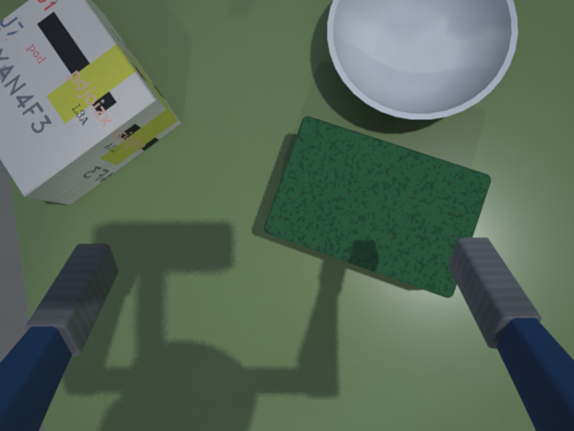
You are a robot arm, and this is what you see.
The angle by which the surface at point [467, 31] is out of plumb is 48 degrees.
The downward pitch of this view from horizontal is 84 degrees.
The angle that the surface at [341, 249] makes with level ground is 0 degrees.
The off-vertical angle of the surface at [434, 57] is 90 degrees.
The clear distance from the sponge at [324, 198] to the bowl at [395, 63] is 1.5cm.
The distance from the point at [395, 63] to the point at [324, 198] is 9.5cm.
